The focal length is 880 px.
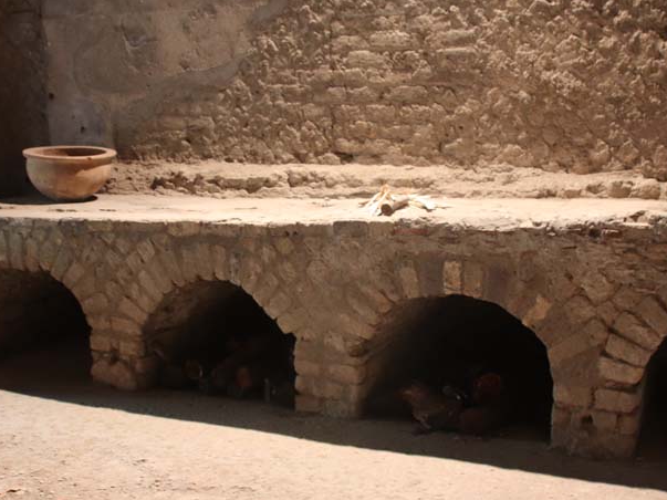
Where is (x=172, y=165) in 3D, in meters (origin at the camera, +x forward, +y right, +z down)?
(7.88, -1.44, -0.75)

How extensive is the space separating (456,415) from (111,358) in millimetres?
2600

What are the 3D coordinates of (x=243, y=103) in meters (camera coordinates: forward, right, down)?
(7.54, -0.76, -1.25)

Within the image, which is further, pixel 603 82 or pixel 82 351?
pixel 82 351

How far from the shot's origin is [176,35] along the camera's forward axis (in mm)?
7692

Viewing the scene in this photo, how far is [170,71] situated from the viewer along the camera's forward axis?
306 inches

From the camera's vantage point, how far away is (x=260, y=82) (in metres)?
7.44

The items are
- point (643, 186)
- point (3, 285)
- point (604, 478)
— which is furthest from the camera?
point (3, 285)

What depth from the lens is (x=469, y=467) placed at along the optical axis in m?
4.90

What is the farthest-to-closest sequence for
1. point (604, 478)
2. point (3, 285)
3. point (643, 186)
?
point (3, 285), point (643, 186), point (604, 478)

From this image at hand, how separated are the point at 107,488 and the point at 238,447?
33.1 inches

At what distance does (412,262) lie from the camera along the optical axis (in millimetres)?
5344

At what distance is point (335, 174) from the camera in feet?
23.4

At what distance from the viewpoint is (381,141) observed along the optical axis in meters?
7.05

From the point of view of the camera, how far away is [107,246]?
20.5 feet

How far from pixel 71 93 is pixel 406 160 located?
3.31 metres

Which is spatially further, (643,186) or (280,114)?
(280,114)

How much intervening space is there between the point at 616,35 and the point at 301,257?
8.89ft

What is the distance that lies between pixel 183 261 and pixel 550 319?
98.1 inches

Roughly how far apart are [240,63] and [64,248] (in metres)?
2.24

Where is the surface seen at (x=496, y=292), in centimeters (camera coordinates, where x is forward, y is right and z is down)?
(512, 95, 25)

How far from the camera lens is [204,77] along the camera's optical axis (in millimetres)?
7661

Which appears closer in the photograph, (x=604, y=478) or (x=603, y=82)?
(x=604, y=478)
